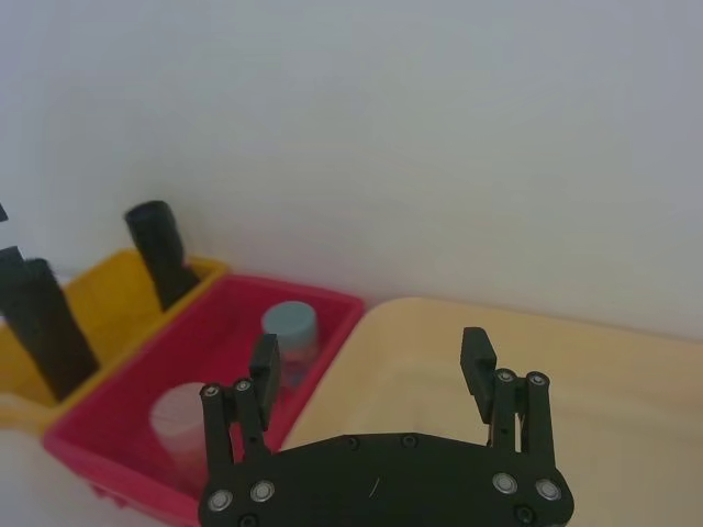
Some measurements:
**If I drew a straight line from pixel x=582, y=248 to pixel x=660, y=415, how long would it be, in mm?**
About 160 millimeters.

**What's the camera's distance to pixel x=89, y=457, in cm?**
Roughly 30.4 centimeters from the viewpoint.

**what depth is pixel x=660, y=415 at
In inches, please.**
It's roughly 14.3 inches from the lens.

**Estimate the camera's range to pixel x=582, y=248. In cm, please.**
It's roughly 35.1 centimeters from the lens.

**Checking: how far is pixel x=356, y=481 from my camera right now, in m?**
The camera is 0.105 meters from pixel x=356, y=481.

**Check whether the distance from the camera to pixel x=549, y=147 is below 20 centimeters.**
No

